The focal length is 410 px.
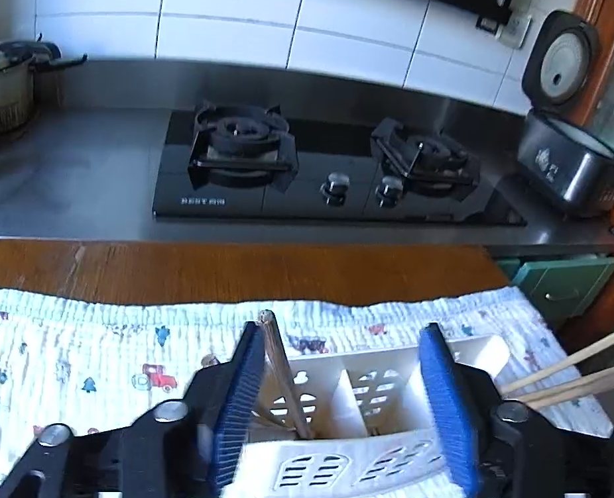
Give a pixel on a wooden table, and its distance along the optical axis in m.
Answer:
(239, 265), 0.520 m

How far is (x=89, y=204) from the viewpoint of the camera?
571 millimetres

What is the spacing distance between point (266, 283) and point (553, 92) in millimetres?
967

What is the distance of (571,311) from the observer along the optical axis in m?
0.92

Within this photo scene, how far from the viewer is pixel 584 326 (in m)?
0.99

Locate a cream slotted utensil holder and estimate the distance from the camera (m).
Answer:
[339, 455], 0.225 m

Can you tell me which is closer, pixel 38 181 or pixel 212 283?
pixel 212 283

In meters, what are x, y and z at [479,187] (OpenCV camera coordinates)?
(0.401, -0.143, 0.887)

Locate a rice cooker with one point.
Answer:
(570,160)

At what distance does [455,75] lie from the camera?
1.03 meters

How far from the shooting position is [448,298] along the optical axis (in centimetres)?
53.4

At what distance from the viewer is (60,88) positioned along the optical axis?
0.80 metres

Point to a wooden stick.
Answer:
(286, 377)

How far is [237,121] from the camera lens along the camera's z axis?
788 millimetres

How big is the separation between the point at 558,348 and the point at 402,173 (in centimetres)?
49.0

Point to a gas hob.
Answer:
(331, 172)

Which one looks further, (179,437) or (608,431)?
(608,431)

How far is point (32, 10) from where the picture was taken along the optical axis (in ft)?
2.22

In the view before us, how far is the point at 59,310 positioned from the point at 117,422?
15.6 centimetres

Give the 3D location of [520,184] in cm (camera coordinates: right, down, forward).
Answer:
(56.4, -16.9, 97.0)

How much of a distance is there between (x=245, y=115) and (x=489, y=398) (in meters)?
0.82
